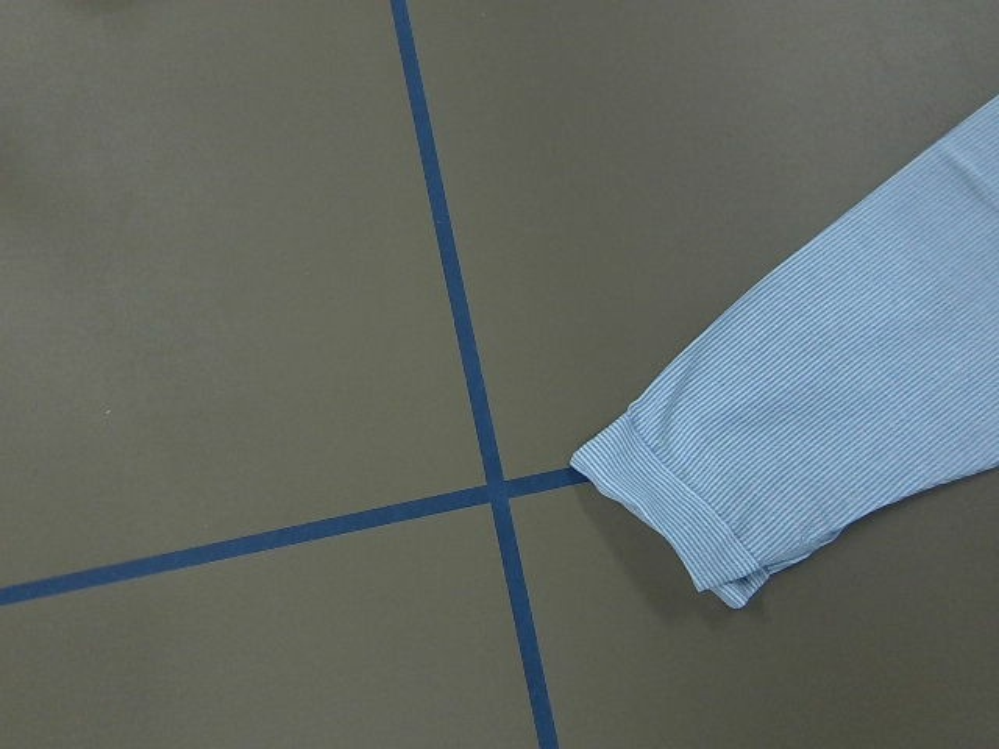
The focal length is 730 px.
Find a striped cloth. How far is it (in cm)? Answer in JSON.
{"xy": [837, 397], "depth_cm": 39.5}
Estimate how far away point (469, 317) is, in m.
0.42
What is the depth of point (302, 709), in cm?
39.0
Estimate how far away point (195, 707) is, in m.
0.40
